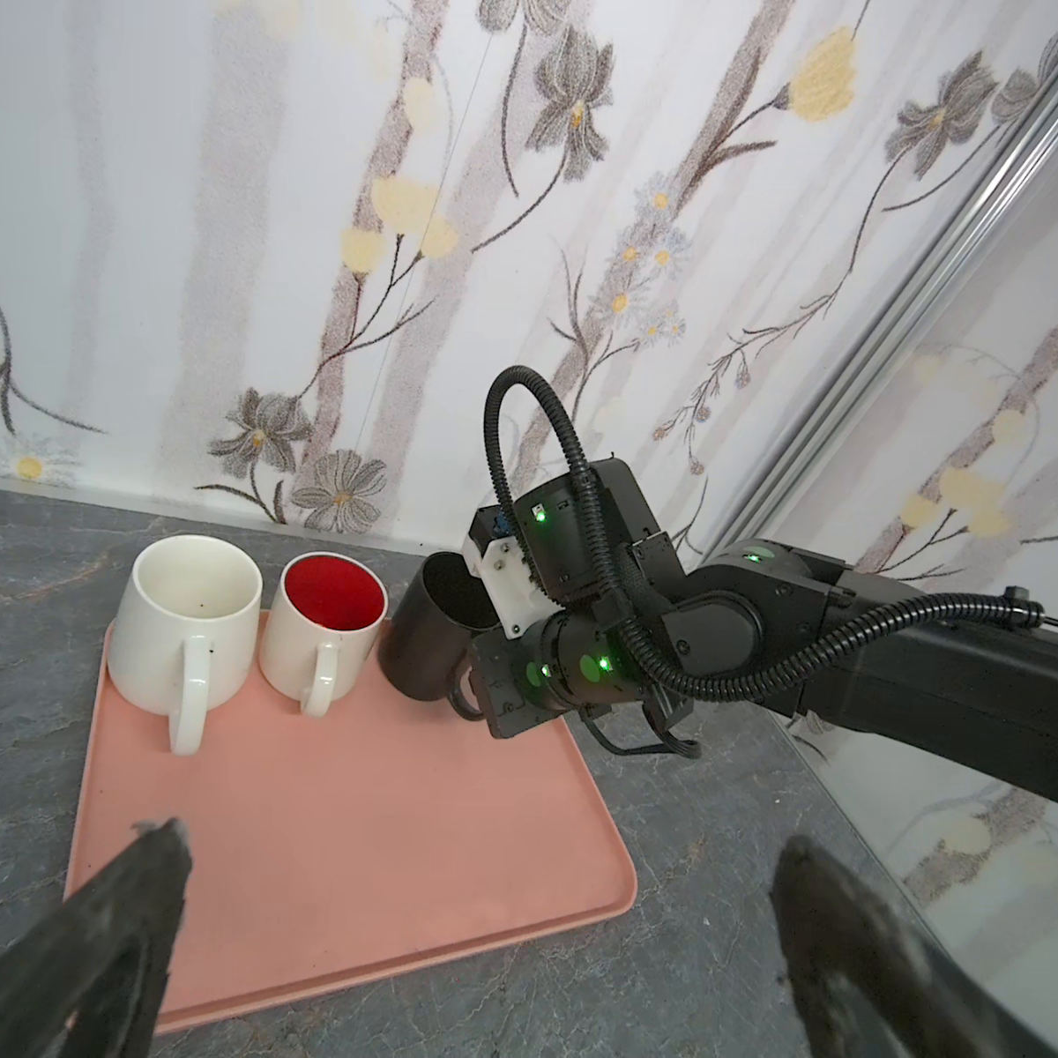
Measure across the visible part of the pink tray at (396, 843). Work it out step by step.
Real span ≈ 38.3 cm
Edges: (68, 865), (570, 736)
Span in pixels = √((570 - 68)² + (865 - 736)²) = 518 px
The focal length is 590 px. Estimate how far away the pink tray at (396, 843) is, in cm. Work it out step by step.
Depth = focal length · real span / span in pixels = 590 · 38.3 / 518 = 43.6 cm
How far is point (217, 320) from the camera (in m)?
0.530
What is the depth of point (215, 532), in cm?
57.1
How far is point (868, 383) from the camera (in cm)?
77.5
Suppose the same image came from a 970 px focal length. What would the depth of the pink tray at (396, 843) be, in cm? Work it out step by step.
Depth = focal length · real span / span in pixels = 970 · 38.3 / 518 = 71.7 cm
